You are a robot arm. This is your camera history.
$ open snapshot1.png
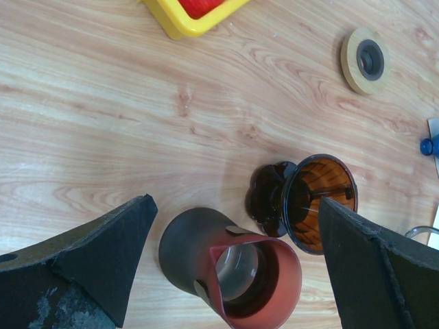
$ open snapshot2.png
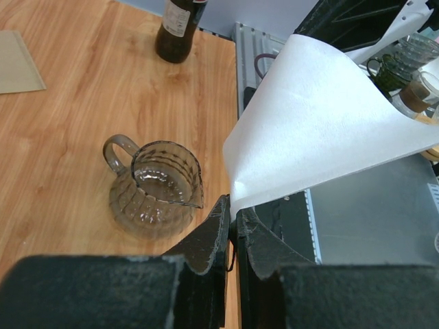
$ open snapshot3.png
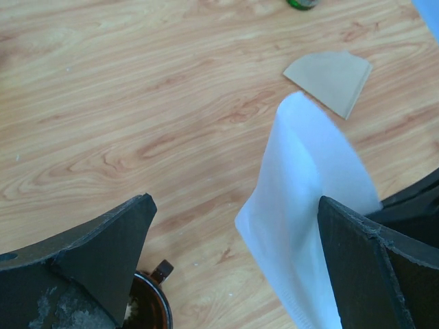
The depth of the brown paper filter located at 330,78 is 45 centimeters.
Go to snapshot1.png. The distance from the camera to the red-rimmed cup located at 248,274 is 28 centimeters.
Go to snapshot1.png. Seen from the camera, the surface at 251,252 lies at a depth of 28 centimeters.
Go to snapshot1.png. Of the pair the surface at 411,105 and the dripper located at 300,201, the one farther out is the surface at 411,105.
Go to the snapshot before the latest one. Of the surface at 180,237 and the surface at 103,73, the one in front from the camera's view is the surface at 180,237.
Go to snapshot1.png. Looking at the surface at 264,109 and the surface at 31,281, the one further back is the surface at 264,109.
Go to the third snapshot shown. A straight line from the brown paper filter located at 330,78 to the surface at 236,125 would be 17 centimeters long.
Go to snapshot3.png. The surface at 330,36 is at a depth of 47 centimeters.
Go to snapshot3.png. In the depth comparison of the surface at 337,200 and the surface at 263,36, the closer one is the surface at 337,200.
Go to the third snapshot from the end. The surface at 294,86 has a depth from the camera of 40 centimeters.
